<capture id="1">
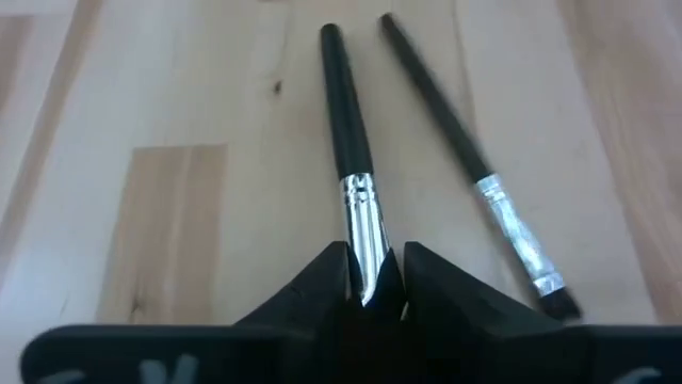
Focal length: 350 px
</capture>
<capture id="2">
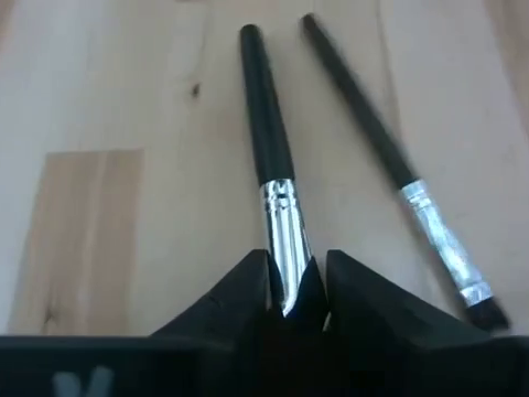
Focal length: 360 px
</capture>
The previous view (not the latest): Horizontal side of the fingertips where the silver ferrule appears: right
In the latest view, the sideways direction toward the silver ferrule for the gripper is right.
